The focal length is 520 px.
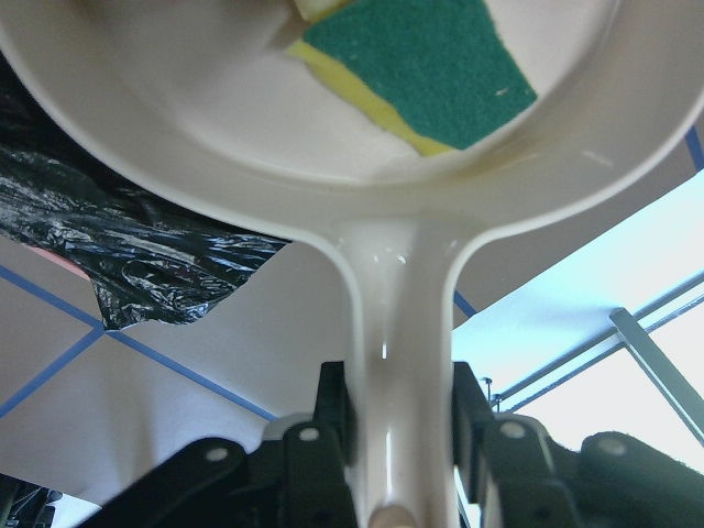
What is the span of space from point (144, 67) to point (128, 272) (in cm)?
14.3

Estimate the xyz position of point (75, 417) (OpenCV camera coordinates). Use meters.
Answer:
(-0.273, 0.148, 0.491)

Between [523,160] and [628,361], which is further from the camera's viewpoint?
[628,361]

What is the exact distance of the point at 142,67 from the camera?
170mm

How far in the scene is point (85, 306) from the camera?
1.351 feet

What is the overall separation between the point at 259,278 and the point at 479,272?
0.655 feet

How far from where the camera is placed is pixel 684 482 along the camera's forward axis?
92 mm

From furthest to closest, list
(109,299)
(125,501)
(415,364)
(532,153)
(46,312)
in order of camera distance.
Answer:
(46,312), (109,299), (532,153), (415,364), (125,501)

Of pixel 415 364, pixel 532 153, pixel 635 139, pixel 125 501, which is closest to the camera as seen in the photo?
pixel 125 501

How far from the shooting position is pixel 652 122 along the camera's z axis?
15.8cm

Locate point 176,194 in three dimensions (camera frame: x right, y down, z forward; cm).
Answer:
(-4.9, -1.8, 13.7)

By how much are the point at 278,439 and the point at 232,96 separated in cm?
12.7

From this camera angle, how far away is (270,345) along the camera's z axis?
477 millimetres

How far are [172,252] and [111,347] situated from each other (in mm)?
214

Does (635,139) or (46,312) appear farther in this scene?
(46,312)

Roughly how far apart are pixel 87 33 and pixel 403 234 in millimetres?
114

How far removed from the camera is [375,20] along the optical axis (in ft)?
0.59

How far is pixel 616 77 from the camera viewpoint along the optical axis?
0.18 meters

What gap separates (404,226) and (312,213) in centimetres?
2.9

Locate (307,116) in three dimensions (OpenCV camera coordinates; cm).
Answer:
(-2.0, -5.5, 19.2)

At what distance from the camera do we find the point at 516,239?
0.46 meters

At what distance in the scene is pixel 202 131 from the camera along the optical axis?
0.18m
